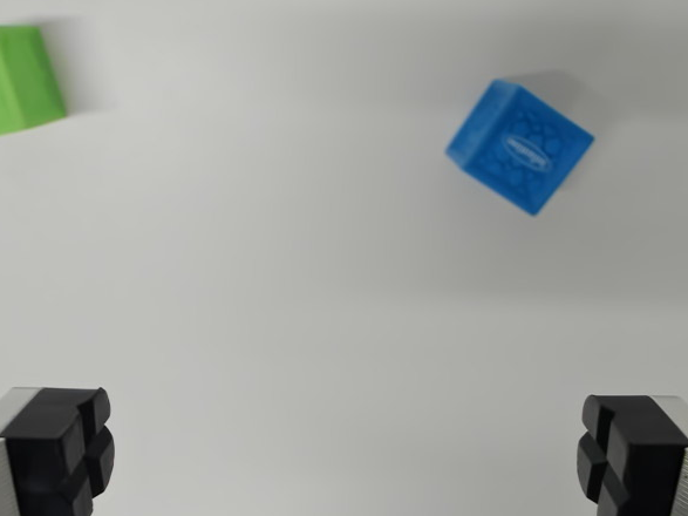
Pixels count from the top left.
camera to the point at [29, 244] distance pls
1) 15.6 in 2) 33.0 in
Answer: 1
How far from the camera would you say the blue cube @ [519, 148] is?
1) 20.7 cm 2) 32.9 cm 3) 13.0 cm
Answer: 2
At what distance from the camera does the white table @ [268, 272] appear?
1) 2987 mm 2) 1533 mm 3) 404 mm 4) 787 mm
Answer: 3
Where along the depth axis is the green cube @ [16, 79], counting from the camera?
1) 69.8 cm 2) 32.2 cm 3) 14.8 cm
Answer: 2
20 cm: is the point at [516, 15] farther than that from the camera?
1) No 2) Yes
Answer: 2
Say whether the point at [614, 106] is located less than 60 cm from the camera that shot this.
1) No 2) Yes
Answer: 2
